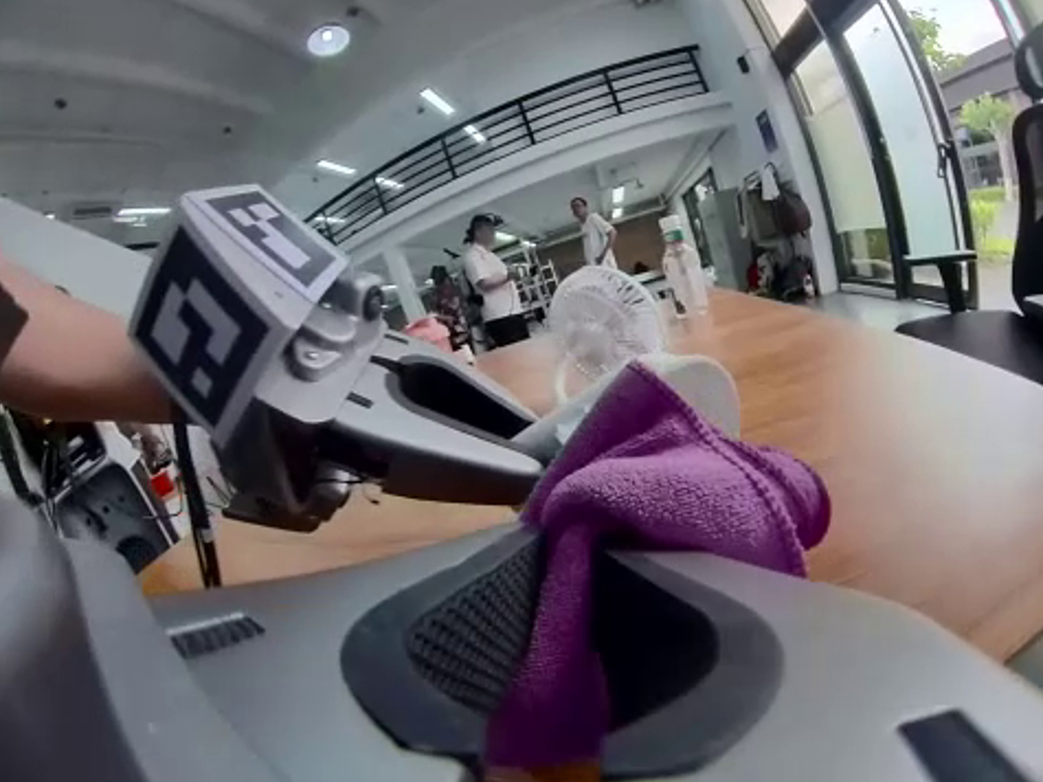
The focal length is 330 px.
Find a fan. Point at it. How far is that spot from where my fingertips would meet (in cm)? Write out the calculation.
Where the fingertips would meet: pixel (550, 522), depth ≈ 10.7 cm
Fan: pixel (604, 319), depth ≈ 34.5 cm
Forward = object depth − fingertip depth = 34.5 − 10.7 = 23.8 cm
Right of the fingertips ≈ 4.3 cm
Down from the fingertips ≈ -10.2 cm
Distance = √(forward² + right² + down²) = √(23.8² + 4.3² + (-10.2)²) = 26.2 cm
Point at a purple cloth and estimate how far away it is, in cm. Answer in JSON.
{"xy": [642, 475], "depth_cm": 9.5}
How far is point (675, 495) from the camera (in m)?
0.090
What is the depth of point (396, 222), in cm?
423.1
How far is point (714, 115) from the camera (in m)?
3.466
